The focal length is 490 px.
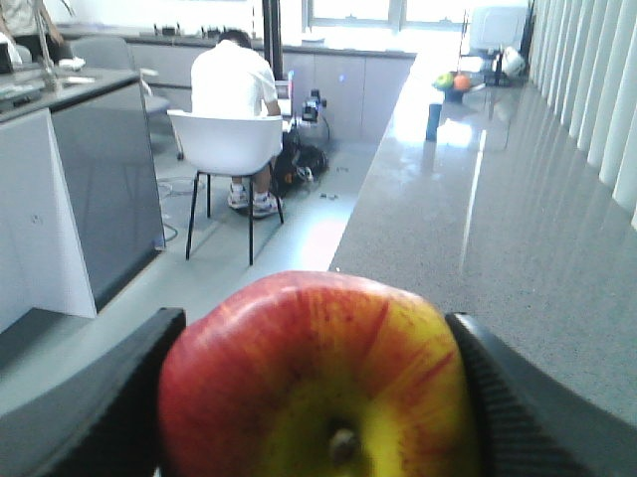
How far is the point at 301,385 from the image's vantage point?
95 mm

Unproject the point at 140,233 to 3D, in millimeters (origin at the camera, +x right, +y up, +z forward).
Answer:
(-878, -56, 2420)

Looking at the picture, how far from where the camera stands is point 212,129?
2.231 meters

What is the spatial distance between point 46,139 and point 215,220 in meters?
1.284

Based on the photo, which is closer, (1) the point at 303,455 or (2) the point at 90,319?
(1) the point at 303,455

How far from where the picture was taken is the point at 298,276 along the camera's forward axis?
0.105m

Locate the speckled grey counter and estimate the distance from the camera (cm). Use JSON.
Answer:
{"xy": [478, 229], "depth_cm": 113.4}

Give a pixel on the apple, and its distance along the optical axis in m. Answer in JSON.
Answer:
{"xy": [318, 382], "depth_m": 0.095}

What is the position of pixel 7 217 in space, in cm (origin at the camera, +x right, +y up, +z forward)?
(-125.2, 1.8, 198.3)

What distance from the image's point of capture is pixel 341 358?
0.096 metres

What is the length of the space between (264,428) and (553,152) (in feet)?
5.709

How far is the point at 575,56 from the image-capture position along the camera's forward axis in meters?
1.829

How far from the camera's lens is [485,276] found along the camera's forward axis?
958mm

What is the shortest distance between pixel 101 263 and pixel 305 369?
2.261 meters

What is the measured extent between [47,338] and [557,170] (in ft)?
6.548

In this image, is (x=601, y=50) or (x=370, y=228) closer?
(x=370, y=228)

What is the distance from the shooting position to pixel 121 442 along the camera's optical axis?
0.272 feet

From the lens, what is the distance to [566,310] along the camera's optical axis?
864 mm

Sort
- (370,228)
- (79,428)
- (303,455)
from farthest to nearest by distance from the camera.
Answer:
(370,228) > (303,455) > (79,428)
